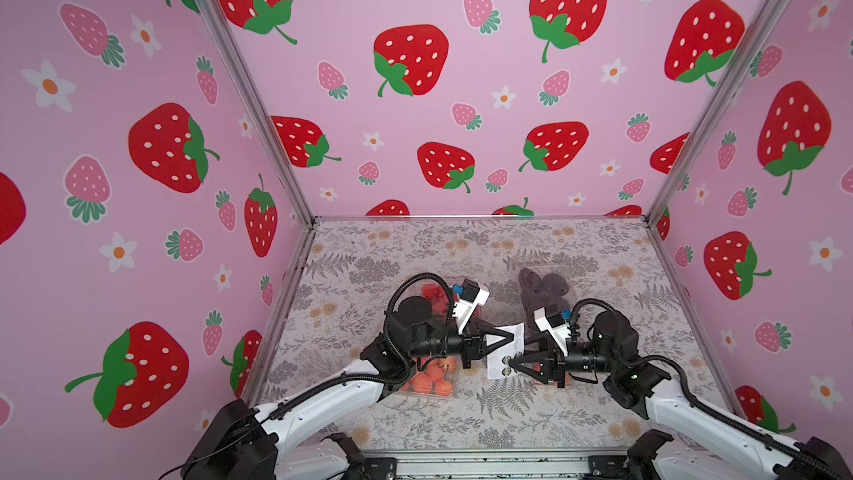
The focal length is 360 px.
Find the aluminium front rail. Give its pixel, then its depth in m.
(562, 477), 0.765 m
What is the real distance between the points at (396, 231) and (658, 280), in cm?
83.1
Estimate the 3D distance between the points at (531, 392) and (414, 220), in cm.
66.9
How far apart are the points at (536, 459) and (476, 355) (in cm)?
32.2
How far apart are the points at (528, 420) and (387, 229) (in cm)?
72.2
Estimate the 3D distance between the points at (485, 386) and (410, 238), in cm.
53.1
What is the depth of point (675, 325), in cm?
99.2
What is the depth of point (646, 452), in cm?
65.7
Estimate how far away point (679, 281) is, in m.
1.14
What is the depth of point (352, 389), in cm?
53.5
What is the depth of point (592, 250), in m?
1.16
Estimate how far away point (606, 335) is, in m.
0.61
